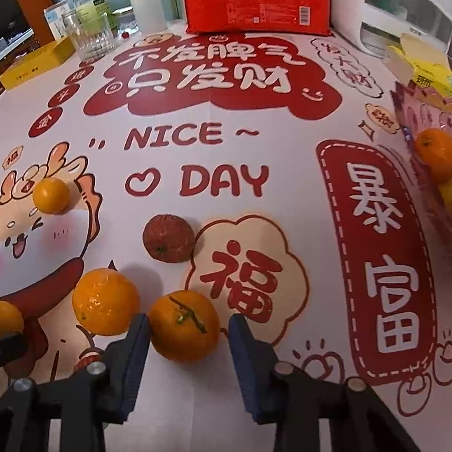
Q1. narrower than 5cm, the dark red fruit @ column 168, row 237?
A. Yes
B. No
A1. A

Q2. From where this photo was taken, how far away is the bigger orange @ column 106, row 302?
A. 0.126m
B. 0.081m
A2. A

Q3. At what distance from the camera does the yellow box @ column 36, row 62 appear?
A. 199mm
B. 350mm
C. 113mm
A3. B

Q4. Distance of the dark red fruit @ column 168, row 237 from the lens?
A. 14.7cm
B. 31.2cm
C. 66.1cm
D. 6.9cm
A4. A

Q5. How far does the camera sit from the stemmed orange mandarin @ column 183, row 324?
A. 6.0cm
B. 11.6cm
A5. B

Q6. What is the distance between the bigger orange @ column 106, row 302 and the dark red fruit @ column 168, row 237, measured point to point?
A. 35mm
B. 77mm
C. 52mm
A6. C

